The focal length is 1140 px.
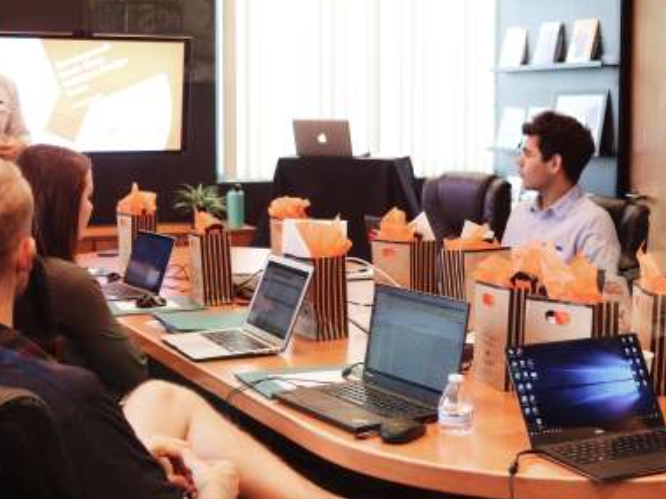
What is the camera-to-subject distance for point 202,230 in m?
3.69

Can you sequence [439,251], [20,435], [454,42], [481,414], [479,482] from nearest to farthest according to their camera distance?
1. [20,435]
2. [479,482]
3. [481,414]
4. [439,251]
5. [454,42]

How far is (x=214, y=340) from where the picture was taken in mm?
3102

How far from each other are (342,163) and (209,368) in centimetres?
378

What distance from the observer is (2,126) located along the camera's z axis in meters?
6.07

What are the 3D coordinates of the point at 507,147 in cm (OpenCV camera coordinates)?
(117, -68, 764)

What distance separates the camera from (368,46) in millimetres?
7621

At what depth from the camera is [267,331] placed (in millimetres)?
3101

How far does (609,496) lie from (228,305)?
1.92 metres

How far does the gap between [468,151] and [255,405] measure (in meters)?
5.68

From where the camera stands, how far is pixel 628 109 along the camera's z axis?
21.8 ft

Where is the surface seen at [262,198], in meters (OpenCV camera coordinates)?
(-0.45, -0.32, 7.25)

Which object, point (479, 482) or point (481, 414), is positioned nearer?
point (479, 482)

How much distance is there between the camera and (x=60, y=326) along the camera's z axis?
283 centimetres

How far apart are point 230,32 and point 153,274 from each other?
3543 millimetres

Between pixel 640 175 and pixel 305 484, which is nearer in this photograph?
pixel 305 484

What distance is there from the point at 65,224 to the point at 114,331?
349 mm

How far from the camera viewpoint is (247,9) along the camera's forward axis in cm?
718

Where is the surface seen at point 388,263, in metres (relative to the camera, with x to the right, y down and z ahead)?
(0.17, 0.04, 3.50)

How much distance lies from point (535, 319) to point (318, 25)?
5209 mm

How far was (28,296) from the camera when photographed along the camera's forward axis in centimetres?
271

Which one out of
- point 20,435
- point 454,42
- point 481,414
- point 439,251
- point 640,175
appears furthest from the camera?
point 454,42

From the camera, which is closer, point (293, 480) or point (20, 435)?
point (20, 435)
